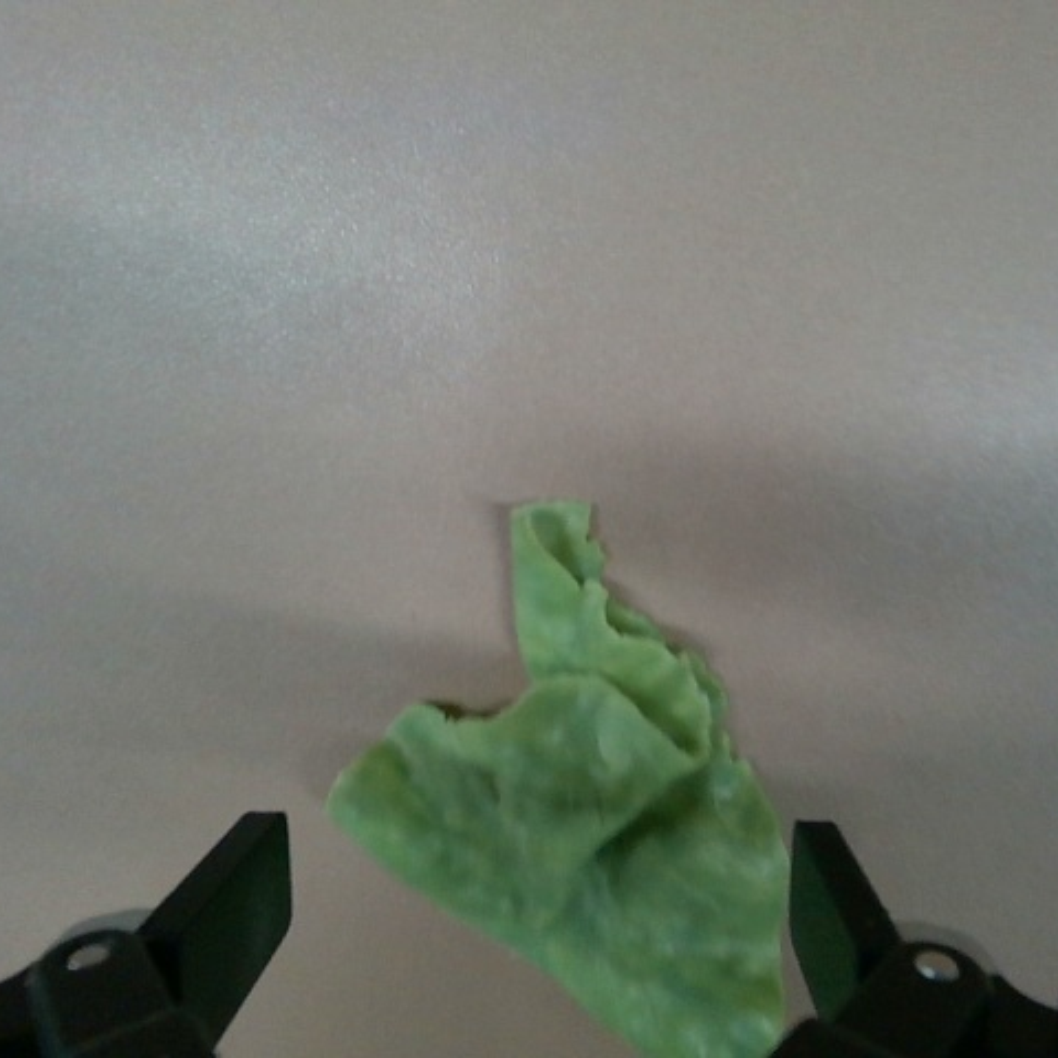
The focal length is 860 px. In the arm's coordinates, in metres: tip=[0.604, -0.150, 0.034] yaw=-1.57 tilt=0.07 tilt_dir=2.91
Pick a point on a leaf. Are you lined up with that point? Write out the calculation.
Leaf: at (589, 849)
Going straight down, the gripper lands at: (548, 815)
Offset right in the image: about 0.008 m
Offset up in the image: about -0.008 m
Image right, in the arm's axes = (cos(yaw), sin(yaw)) = (cos(-1.57), sin(-1.57)) = (0.001, -1.000)
Image up, in the arm's axes = (-sin(yaw), cos(yaw)) = (1.000, 0.001)
Move = offset right * image right + offset up * image up = 0.008 * (0.001, -1.000) + (-0.008) * (1.000, 0.001) = (-0.008, -0.008) m
New position = tip + move = (0.604, -0.150) + (-0.008, -0.008) = (0.596, -0.158) m
Length of the move = sqrt((-0.008)^2 + (-0.008)^2) = 0.011 m
Lined up (within 0.02 m)? 0.011 < 0.02, so yes
